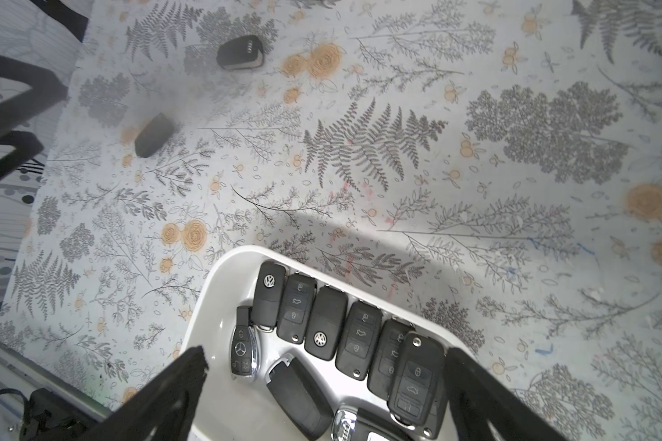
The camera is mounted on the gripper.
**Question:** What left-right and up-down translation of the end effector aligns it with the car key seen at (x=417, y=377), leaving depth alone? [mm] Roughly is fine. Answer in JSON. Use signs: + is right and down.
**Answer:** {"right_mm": 76, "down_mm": 111}

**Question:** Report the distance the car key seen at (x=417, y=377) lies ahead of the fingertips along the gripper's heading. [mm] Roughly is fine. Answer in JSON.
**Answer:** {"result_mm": 66}

